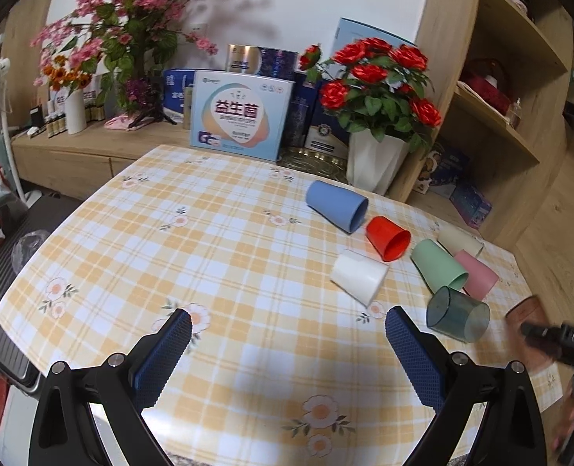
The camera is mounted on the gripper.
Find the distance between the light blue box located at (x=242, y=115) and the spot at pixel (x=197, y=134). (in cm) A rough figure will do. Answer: approximately 15 cm
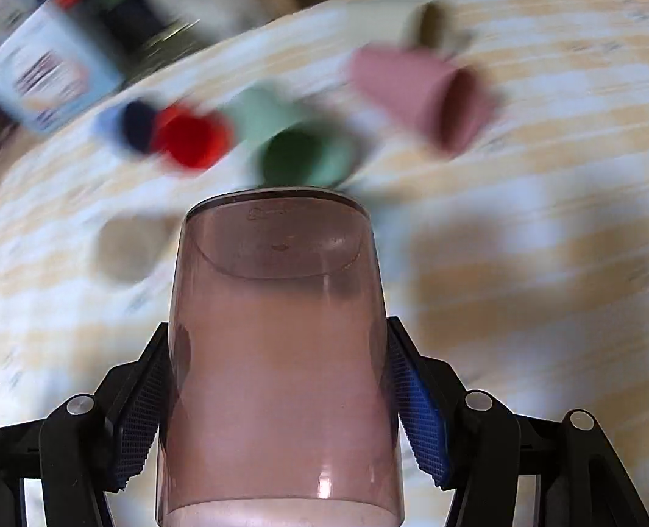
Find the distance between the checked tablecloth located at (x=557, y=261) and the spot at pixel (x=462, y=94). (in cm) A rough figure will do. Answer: approximately 14 cm
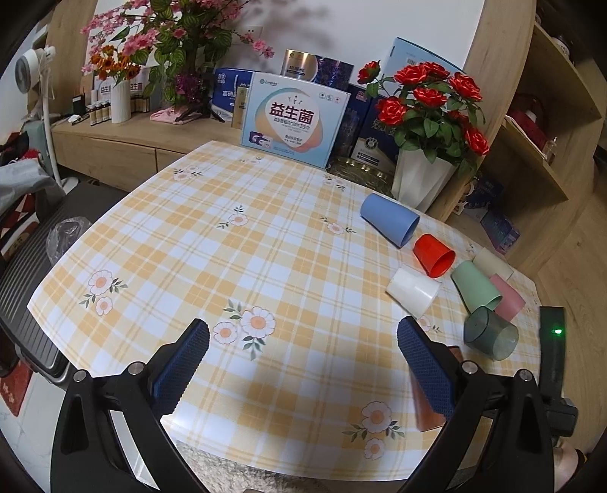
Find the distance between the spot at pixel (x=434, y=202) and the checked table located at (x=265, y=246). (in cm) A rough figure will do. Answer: approximately 54 cm
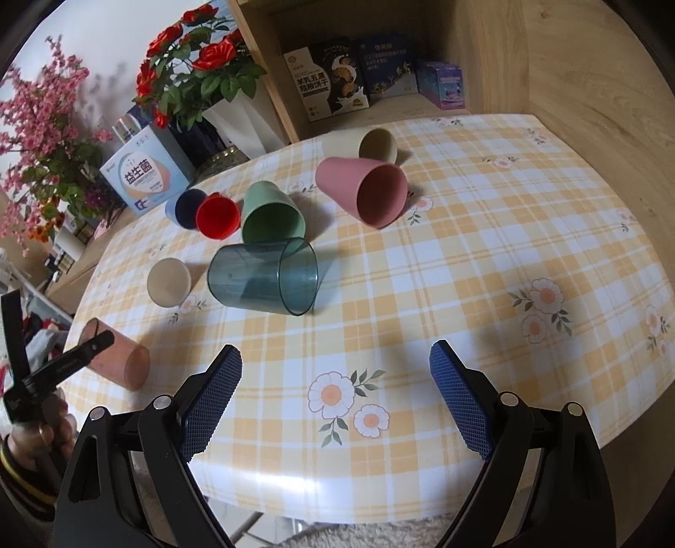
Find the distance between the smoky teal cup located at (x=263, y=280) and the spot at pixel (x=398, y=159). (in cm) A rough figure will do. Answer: approximately 29 cm
